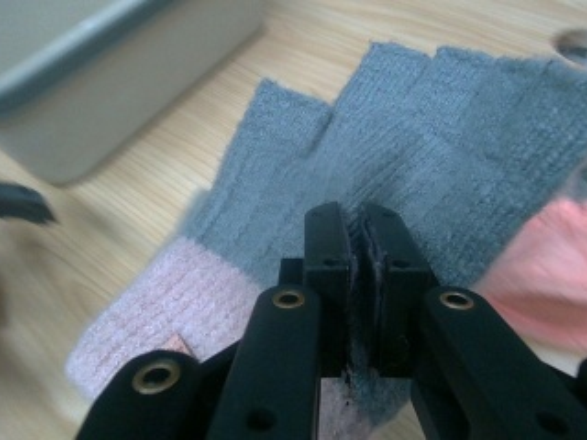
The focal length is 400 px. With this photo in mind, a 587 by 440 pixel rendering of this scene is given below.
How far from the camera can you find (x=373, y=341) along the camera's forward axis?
8.2 cm

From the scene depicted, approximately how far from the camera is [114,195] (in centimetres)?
29.4

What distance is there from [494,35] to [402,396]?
0.354 meters

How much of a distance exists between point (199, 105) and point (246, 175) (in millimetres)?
217

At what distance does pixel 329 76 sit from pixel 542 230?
8.37 inches

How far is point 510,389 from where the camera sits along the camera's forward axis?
1.91 inches

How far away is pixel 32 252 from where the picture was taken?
27.6 cm

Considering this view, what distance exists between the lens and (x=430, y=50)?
0.338 meters

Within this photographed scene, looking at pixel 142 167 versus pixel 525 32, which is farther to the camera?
pixel 525 32

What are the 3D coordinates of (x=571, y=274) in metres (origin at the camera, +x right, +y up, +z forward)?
(0.124, -0.024, 0.171)

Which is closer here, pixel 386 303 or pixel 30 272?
pixel 386 303

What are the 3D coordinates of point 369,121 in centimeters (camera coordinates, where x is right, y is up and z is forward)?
(2.5, 3.2, 13.0)

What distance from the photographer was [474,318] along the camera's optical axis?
0.210 ft

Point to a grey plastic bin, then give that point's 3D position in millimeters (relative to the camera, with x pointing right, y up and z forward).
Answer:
[59,74], at (-140, 88, 244)

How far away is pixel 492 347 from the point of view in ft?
0.185

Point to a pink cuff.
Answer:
[178, 301]

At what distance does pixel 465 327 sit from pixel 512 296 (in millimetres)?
147

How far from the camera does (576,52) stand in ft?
1.040

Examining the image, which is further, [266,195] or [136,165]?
[136,165]
